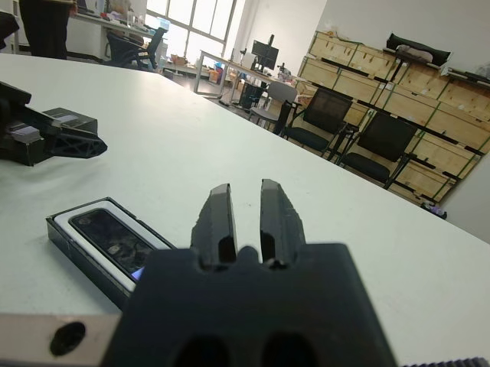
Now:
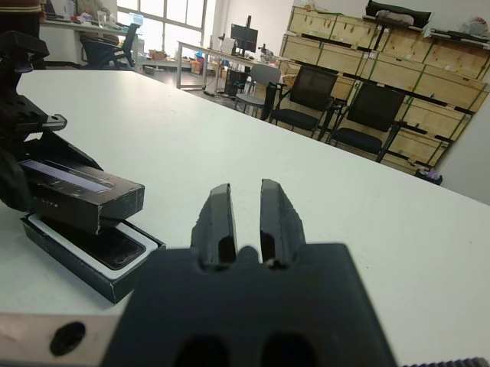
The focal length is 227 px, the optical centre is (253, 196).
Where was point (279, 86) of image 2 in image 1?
[294, 104]
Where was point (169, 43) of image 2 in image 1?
[191, 50]
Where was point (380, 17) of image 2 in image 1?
[400, 51]
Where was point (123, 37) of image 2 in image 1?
[149, 39]
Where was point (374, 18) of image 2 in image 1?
[393, 51]
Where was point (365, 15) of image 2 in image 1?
[385, 48]
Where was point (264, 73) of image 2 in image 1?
[281, 91]
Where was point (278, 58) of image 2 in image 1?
[295, 78]
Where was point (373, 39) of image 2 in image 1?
[390, 71]
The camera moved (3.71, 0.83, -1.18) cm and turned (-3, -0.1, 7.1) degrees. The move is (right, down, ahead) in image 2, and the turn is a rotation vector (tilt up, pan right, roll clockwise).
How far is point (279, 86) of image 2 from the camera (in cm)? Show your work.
Match in image 1: (294, 104)
Lens distortion: small
With the camera's turn undone = (294, 104) rotated by (3, 0.1, -7.1) degrees = (283, 85)
Disparity in x = 283 - 279 = 4 px, too small to triangulate
Estimated depth ≈ 226.4 cm
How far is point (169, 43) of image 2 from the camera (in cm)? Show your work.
Match in image 1: (191, 50)
Lens distortion: small
With the camera's turn undone = (191, 50) rotated by (3, 0.1, -7.1) degrees = (170, 42)
Disparity in x = 170 - 169 = 1 px, too small to triangulate
Estimated depth ≈ 391.2 cm
